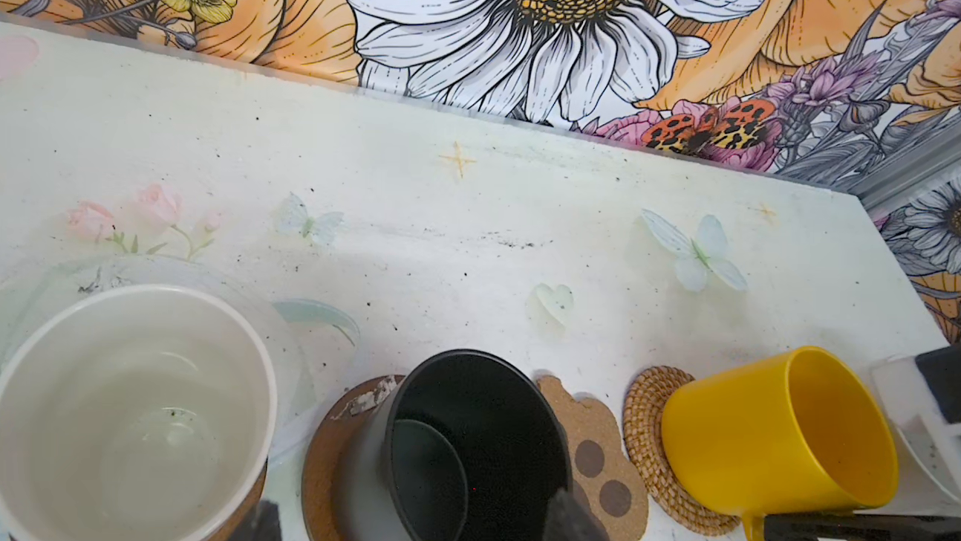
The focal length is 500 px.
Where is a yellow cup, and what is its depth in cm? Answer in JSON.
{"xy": [780, 433], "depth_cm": 26.5}
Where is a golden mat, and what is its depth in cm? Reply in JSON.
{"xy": [646, 433], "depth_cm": 35.5}
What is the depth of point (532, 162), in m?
0.462
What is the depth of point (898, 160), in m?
0.637
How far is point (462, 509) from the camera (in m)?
0.274
